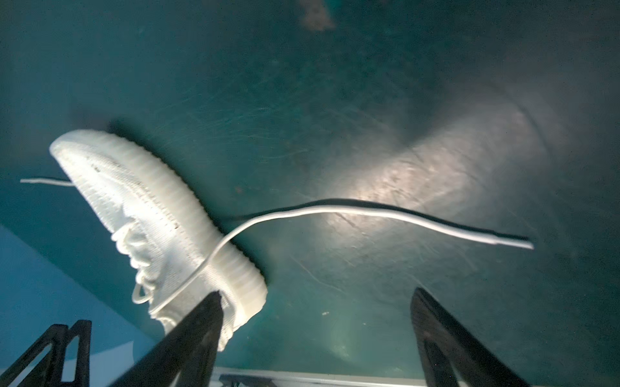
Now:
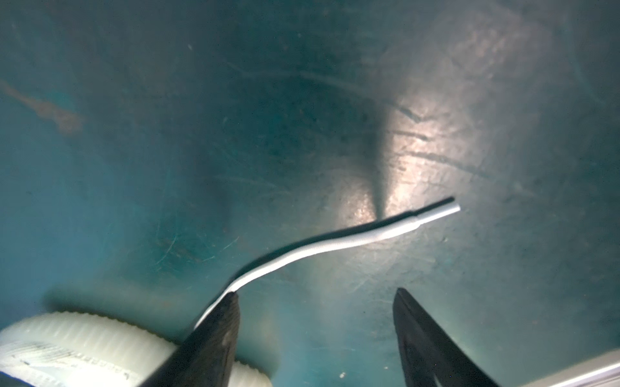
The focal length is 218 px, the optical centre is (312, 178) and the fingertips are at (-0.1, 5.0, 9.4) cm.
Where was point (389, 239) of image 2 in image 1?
[466, 239]
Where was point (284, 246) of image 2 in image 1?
[384, 202]
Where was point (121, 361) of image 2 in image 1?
[176, 212]
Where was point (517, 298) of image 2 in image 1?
[502, 321]
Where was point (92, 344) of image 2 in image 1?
[159, 187]
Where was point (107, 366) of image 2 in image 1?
[164, 210]
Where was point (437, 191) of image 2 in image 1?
[520, 227]
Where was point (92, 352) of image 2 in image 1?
[157, 192]
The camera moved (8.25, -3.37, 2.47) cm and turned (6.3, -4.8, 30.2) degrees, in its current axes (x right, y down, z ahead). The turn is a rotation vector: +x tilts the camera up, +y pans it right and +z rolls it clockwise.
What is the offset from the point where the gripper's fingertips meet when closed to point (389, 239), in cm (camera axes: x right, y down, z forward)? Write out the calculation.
Match in image 1: (466, 239)
Lens distortion: small
Corrected for the turn = (466, 239) rotated by (-6.3, 4.8, -30.2) degrees = (515, 170)
Shift in x = 515 - 389 = 126 px
Pixels from centre = 515 - 312 = 203 px
Depth = (focal length * move right - pixels from centre * move ahead) / shift = (218 * 8.25 - 203 * 2.47) / 126 = (1798.5 - 501.41) / 126 = 1297.09 / 126 = 10.3 cm
Right of the camera ≈ 3.6 cm
Down from the camera ≈ 2.7 cm
Offset = (right, down, depth) - fingertips = (3.6, 2.7, 10.3) - (-0.1, 5.0, 9.4) = (3.7, -2.3, 0.9) cm
Between the fingers? no
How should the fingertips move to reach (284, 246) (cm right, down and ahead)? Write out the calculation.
Match in image 1: (384, 202)
Lens distortion: small
Corrected for the turn = (384, 202) rotated by (-6.3, 4.8, -30.2) degrees = (414, 180)
Shift in x = 414 - 284 = 130 px
Pixels from centre = 414 - 312 = 102 px
Depth = (focal length * move right - pixels from centre * move ahead) / shift = (218 * 8.25 - 102 * 2.47) / 130 = (1798.5 - 251.94) / 130 = 1546.56 / 130 = 11.9 cm
Right of the camera ≈ -1.5 cm
Down from the camera ≈ 3.5 cm
Offset = (right, down, depth) - fingertips = (-1.5, 3.5, 11.9) - (-0.1, 5.0, 9.4) = (-1.4, -1.5, 2.5) cm
Between the fingers? no
